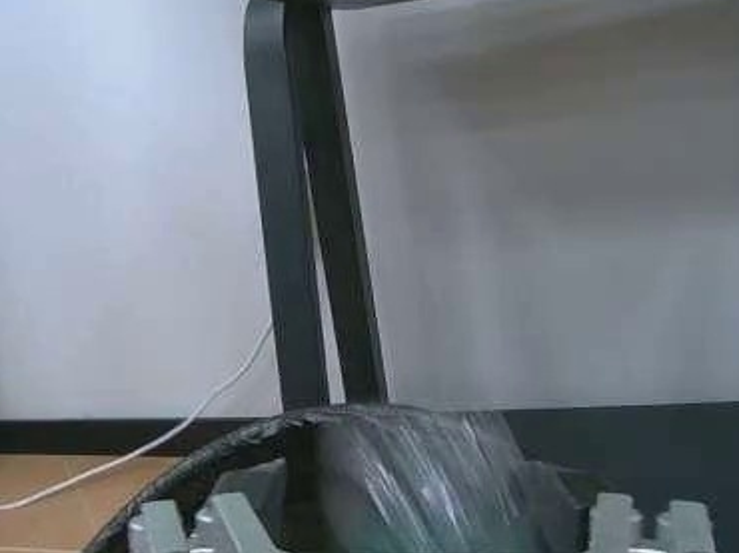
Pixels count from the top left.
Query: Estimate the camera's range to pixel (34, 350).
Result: 116.0 cm
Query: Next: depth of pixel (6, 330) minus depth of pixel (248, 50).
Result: 48.9 cm
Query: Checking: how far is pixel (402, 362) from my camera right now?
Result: 100.3 cm
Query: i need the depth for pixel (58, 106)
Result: 102.9 cm
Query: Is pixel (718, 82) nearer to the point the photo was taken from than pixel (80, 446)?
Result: yes
